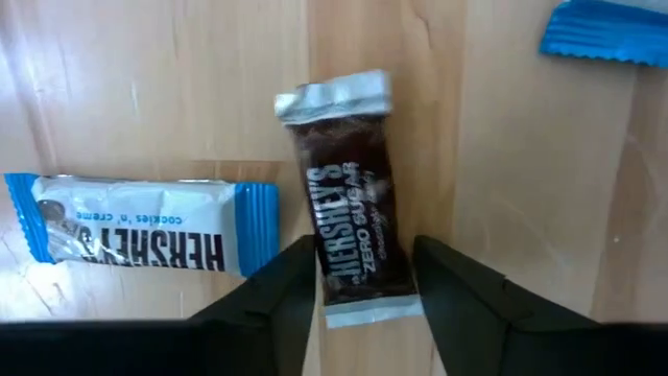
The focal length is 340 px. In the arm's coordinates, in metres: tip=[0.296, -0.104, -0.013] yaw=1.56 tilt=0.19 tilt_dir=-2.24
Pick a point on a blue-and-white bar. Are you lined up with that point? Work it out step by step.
Blue-and-white bar: at (141, 235)
Where the gripper would land: (368, 249)
Offset right in the picture ≈ -0.067 m
Offset up in the picture ≈ 0.008 m
Picture right, in the arm's axes = (cos(yaw), sin(yaw)) = (cos(1.56), sin(1.56)) = (0.011, 1.000)
Picture up, in the arm's axes = (-sin(yaw), cos(yaw)) = (-1.000, 0.011)
Move = offset right × picture right + offset up × picture up = -0.067 × (0.011, 1.000) + 0.008 × (-1.000, 0.011) = (-0.009, -0.067) m
Target = tip + move = (0.296, -0.104) + (-0.009, -0.067) = (0.287, -0.171) m
Distance to move = √((-0.009)² + (-0.067)²) = 0.068 m
Lined up (within 0.02 m)? 0.068 ≥ 0.02, so no
